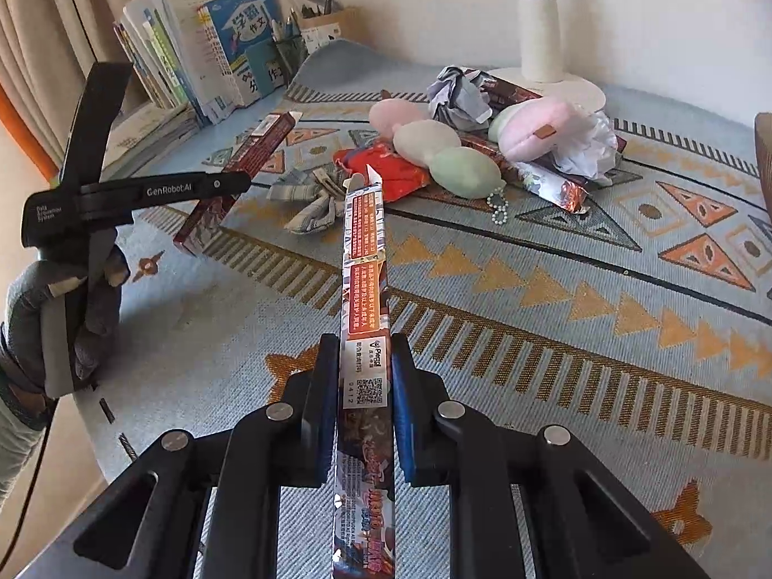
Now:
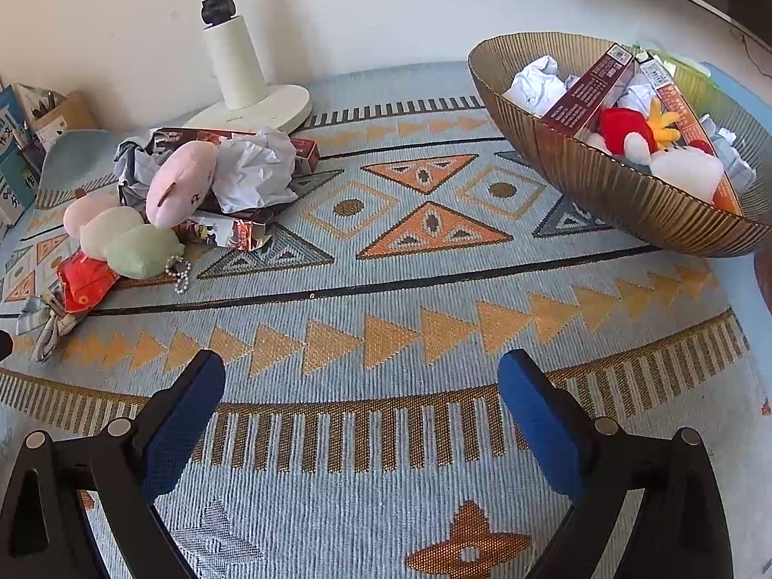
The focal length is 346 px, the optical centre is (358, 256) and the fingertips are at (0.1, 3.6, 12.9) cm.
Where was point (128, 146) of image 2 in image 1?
[454, 72]
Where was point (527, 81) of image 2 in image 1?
out of view
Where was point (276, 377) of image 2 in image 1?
[592, 329]
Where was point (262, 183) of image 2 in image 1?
[601, 159]
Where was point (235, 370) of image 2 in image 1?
[555, 311]
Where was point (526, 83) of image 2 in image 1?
out of view
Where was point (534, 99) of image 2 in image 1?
out of view
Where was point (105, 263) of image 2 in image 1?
[418, 168]
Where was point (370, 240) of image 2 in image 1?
[667, 246]
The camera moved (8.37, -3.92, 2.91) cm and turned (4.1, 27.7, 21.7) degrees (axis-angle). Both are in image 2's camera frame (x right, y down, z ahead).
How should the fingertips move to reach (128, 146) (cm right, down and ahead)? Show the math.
Match in image 1: (454, 72)
Lens distortion: too large to triangulate
Depth ≈ 21.7 cm
Right of the camera ≈ -18.1 cm
Down from the camera ≈ -8.6 cm
Offset = (right, down, depth) − fingertips = (-18.1, -8.6, 21.7) − (0.1, 3.6, 12.9) = (-18.2, -12.2, 8.8) cm
Between the fingers? no
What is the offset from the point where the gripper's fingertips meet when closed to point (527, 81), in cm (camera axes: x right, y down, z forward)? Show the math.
Match in image 1: out of view, so can't triangulate
Depth ≈ 17.8 cm
Right of the camera ≈ 10.6 cm
Down from the camera ≈ -11.0 cm
Offset = (right, down, depth) − fingertips = (10.6, -11.0, 17.8) − (0.1, 3.6, 12.9) = (10.5, -14.6, 4.9) cm
Between the fingers? no
